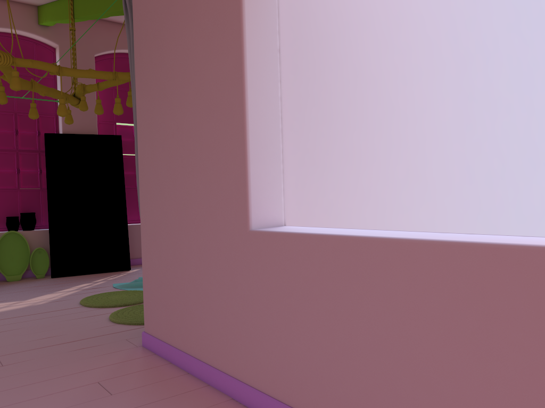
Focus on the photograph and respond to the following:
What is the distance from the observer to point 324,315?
1997 mm

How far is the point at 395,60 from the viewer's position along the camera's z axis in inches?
128

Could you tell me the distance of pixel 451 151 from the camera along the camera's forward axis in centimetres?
369

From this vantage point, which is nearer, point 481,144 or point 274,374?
point 274,374

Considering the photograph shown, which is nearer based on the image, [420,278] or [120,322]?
[420,278]

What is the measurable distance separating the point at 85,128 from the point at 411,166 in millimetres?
5945

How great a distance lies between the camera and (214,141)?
8.68 ft

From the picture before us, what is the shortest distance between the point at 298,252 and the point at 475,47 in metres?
2.82

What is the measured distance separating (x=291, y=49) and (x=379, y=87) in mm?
780

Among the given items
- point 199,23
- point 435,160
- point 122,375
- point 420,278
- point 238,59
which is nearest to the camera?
point 420,278

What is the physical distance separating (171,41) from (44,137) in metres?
5.10

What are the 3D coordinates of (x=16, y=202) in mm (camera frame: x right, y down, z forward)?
(-3921, -104, 7222)

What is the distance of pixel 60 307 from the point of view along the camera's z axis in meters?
4.95

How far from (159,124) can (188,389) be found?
67.3 inches

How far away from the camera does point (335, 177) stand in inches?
114

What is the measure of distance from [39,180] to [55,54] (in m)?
2.04

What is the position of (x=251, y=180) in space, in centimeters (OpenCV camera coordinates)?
(-11, -15, 242)

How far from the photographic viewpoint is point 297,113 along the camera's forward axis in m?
2.71

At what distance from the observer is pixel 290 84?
2677mm

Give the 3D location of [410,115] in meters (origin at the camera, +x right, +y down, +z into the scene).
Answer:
(0.98, -0.67, 3.36)

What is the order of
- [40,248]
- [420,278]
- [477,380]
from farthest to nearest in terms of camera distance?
1. [40,248]
2. [420,278]
3. [477,380]

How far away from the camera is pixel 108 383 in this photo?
2.83 metres

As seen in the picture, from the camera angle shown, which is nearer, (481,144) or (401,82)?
(401,82)
